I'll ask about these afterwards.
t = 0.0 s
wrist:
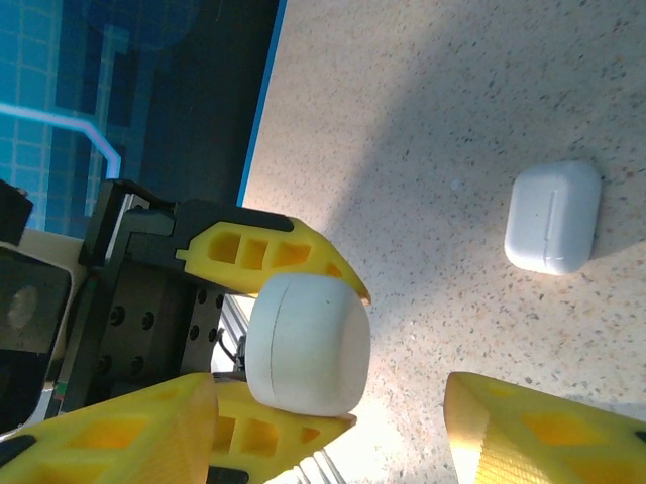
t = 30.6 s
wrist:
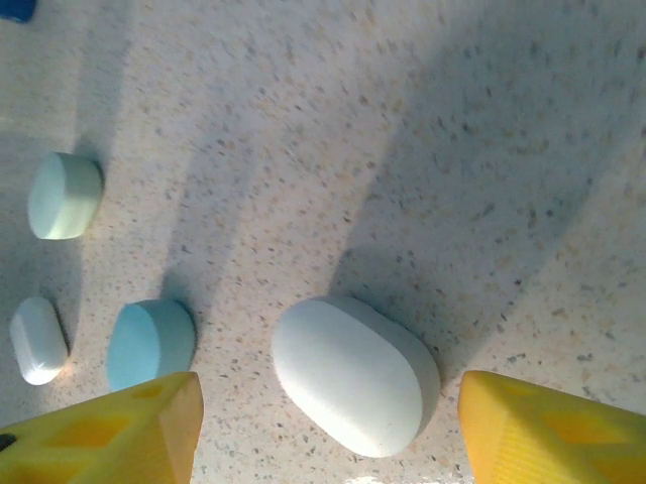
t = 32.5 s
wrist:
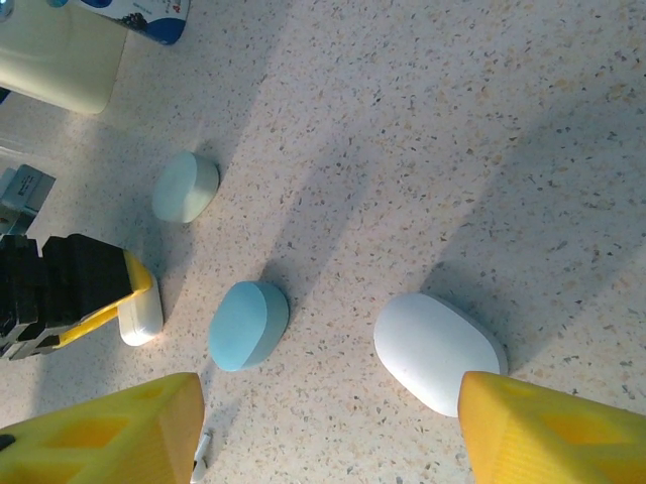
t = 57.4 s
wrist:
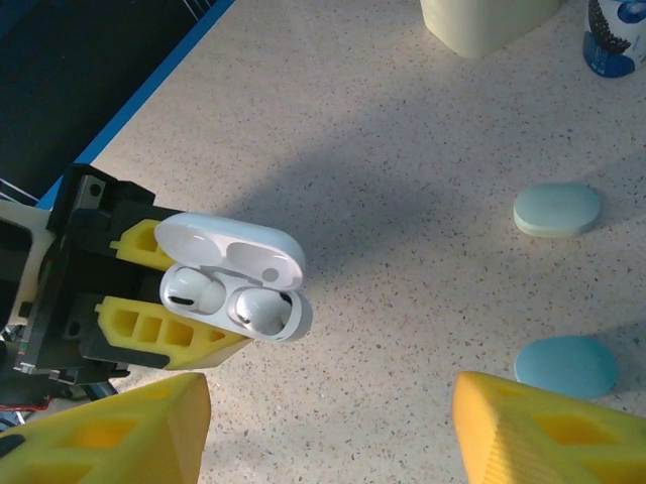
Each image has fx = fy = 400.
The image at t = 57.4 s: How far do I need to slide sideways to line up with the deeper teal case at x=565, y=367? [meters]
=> right by 0.156 m
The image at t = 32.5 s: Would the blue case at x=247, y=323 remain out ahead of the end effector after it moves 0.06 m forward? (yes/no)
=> yes
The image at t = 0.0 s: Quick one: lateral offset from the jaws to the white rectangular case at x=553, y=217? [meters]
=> right by 0.114 m
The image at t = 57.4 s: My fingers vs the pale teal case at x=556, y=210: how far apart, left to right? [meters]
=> right by 0.177 m
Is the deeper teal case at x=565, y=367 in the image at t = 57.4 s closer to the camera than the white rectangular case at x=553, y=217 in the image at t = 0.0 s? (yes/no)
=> no
